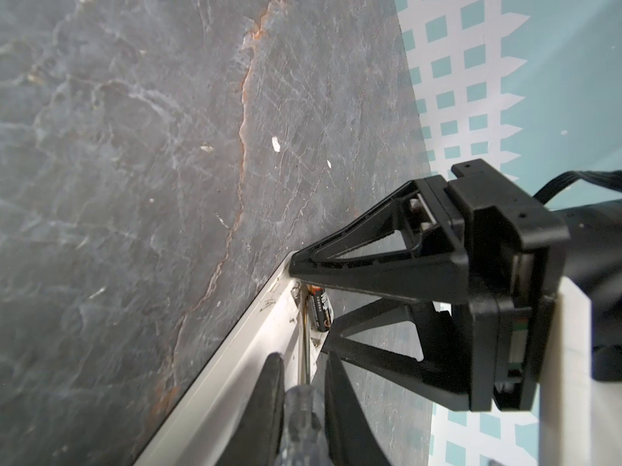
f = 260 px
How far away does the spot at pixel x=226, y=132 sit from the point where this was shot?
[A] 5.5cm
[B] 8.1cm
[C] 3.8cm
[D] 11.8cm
[D] 11.8cm
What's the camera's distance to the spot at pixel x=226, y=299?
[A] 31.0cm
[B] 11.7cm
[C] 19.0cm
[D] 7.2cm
[B] 11.7cm
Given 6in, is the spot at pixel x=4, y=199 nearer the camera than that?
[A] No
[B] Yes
[B] Yes
